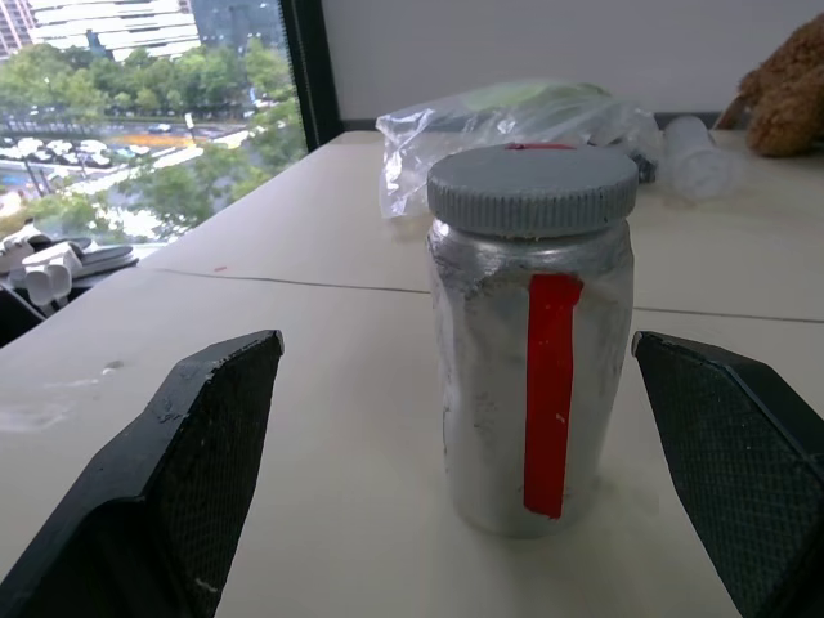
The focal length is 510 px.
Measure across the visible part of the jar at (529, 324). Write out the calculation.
Real size ≈ 10.7 cm
Edge pixels: (526, 536), (532, 149)
Size in pixels = √((532 - 526)² + (536 - 149)²) = 387 px
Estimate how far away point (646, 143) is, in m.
0.36
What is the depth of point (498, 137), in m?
0.40
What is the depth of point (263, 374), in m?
0.09
